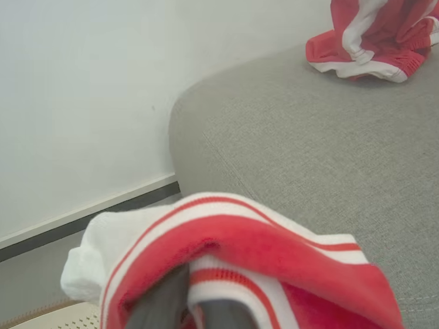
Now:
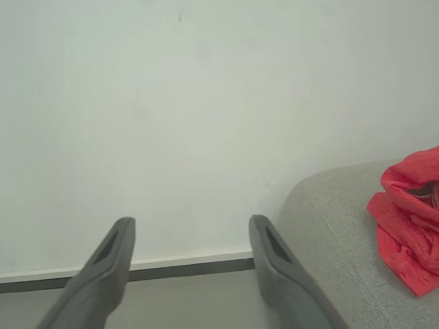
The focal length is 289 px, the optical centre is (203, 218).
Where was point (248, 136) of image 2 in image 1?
[116, 57]
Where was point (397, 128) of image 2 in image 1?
[256, 27]
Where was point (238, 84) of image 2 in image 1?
[88, 0]
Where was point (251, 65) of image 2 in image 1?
out of view
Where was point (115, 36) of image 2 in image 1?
out of view
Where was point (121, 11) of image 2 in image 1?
out of view
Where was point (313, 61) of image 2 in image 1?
out of view
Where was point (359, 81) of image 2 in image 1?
out of view
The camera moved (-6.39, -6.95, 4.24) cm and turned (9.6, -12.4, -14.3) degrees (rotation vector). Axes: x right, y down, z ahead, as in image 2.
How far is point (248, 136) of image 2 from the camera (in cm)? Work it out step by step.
Match in image 1: (116, 57)
Lens distortion: small
Without the rotation = (116, 57) rotated by (-9.6, 12.4, 14.3) degrees = (217, 111)
Disparity in x = 217 - 248 = -31 px
Pixels from centre = 217 - 203 = 14 px
Depth = (focal length * move right - pixels from centre * move ahead) / disparity = (289 * (-6.39) - 14 * 4.24) / (-31) = (-1846.71 - 59.36) / (-31) = -1906.07 / (-31) = 61.5 cm
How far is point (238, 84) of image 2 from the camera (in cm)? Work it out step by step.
Match in image 1: (88, 0)
Lens distortion: too large to triangulate
Depth by eye: about 55.4 cm
